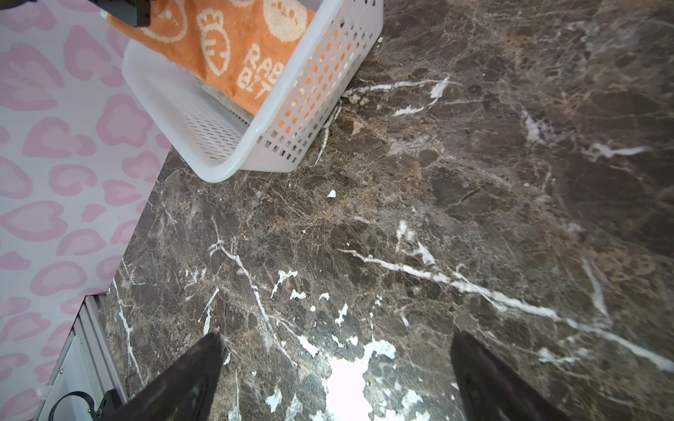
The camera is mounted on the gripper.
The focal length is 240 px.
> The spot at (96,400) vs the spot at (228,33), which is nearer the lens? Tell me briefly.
Closer: the spot at (228,33)
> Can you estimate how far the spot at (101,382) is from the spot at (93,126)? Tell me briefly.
Straight line: 419 mm.
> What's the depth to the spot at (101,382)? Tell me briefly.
411 mm or so.
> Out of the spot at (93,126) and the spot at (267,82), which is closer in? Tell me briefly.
Closer: the spot at (267,82)
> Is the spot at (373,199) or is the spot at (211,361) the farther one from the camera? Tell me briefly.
The spot at (373,199).
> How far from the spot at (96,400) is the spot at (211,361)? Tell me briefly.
I'd say 547 mm.
